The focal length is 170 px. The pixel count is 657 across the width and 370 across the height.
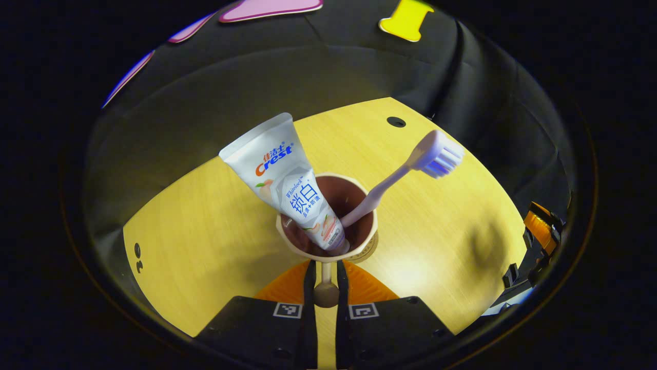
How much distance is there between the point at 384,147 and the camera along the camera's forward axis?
0.343 m

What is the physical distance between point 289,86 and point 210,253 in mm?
376

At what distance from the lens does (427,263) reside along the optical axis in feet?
0.687

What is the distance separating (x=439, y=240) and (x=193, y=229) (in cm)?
46.0

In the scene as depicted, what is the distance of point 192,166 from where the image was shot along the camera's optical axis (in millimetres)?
277

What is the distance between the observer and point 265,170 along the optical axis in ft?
0.269

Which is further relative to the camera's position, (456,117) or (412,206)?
(456,117)

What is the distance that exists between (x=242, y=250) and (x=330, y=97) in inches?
16.33

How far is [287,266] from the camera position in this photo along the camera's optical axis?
0.705ft

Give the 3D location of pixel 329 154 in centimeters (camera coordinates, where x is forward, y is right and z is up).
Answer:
(32.7, 0.4, 8.0)

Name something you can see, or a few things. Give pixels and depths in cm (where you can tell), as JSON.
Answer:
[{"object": "beige cup", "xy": [307, 250]}, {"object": "pale toothbrush", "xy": [390, 179]}, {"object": "white toothpaste tube", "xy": [279, 167], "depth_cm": 8.7}, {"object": "wooden table", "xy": [216, 241], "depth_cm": 22.8}, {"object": "round cork coaster", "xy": [370, 251], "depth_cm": 22.8}]

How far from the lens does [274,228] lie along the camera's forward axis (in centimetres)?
24.7

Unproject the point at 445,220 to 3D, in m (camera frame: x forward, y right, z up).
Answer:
(0.249, 0.224, -0.065)

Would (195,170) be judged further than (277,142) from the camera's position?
Yes

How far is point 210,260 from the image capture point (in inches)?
8.19

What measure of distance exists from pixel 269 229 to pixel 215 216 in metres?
0.117

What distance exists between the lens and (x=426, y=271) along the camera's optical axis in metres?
0.202
